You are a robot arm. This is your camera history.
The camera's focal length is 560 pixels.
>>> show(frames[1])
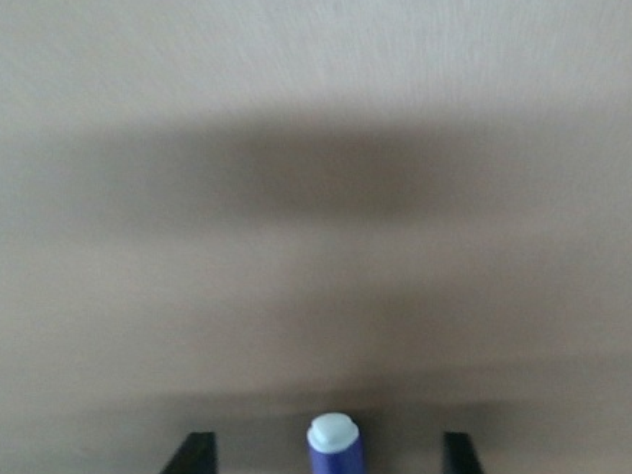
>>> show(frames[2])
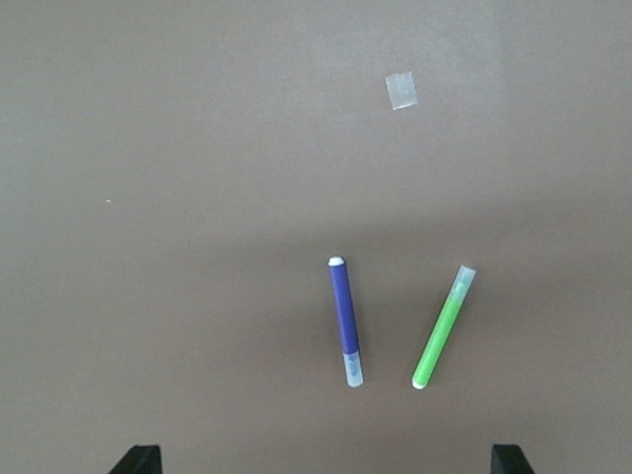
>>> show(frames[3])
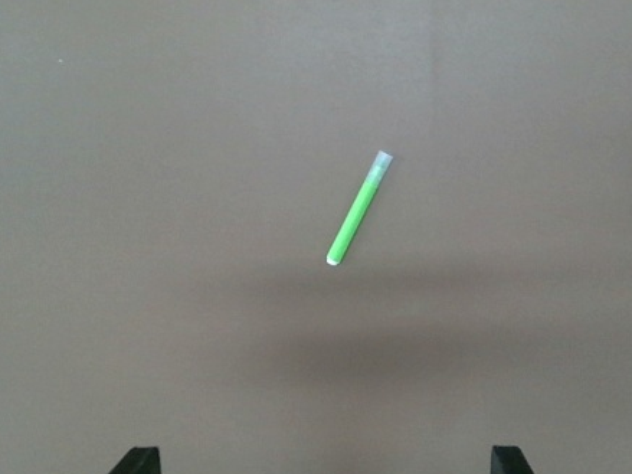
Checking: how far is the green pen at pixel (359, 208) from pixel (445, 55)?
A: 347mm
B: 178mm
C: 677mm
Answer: B: 178mm
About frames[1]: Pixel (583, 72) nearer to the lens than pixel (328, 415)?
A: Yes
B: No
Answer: A: Yes
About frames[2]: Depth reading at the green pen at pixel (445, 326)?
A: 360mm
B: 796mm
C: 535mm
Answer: C: 535mm
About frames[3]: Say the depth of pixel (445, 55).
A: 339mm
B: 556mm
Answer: B: 556mm
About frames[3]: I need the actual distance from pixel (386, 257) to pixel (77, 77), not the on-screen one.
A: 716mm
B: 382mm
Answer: B: 382mm
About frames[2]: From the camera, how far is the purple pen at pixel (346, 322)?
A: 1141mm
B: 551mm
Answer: B: 551mm
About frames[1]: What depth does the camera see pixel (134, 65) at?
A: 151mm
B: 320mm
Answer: A: 151mm
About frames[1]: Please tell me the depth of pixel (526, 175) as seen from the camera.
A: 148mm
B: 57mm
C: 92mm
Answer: A: 148mm
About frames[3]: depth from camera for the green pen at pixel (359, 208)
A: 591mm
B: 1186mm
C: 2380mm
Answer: A: 591mm
